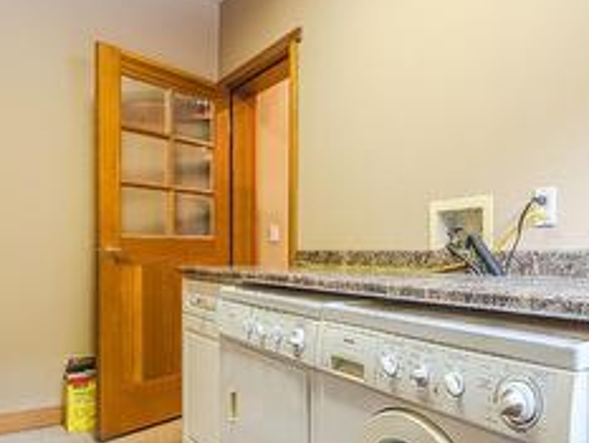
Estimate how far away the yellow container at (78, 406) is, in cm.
292.9
